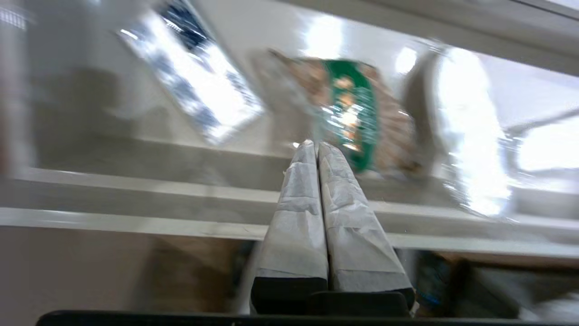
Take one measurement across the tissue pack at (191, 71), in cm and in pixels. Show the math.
Physical size ≈ 9.4 cm
Opposite edges: (166, 90), (222, 50)
Size in the image = √((222 − 166)² + (90 − 50)²) = 69 px
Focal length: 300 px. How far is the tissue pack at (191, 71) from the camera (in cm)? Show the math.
Depth = focal length × physical size / size in the image = 300 × 9.4 / 69 = 40.9 cm
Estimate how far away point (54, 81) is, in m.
0.324
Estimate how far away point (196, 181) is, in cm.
35.5
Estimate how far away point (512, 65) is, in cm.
54.7
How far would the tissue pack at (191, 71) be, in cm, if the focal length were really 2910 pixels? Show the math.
Depth = focal length × physical size / size in the image = 2910 × 9.4 / 69 = 396.4 cm
